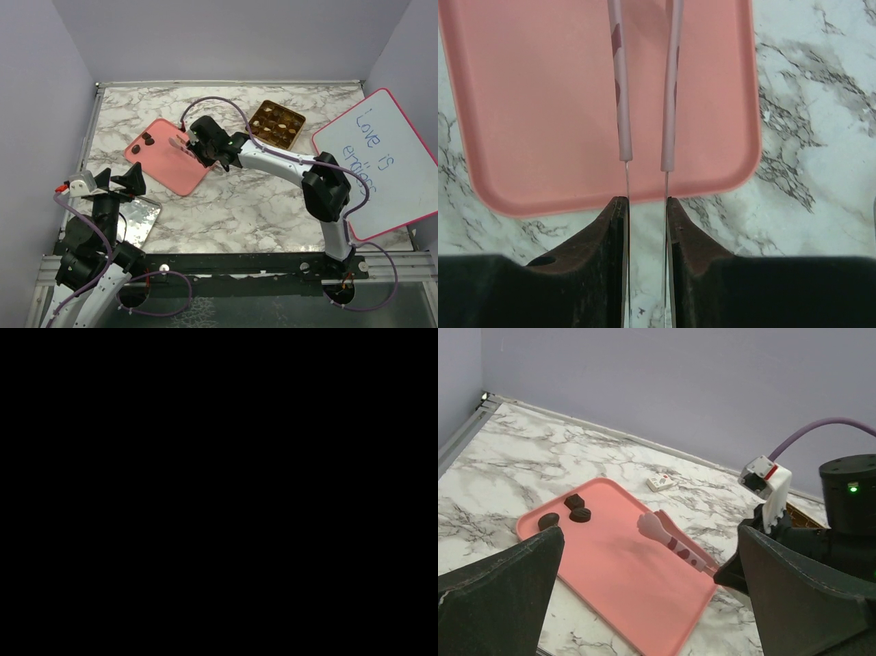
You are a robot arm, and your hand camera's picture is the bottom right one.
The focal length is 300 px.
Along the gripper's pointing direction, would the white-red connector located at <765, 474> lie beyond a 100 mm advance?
yes
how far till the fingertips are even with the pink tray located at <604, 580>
10.7 cm in the pointing direction.
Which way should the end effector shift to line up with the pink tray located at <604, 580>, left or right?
Should be left.
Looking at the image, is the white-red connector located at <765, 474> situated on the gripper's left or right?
Easy: right.
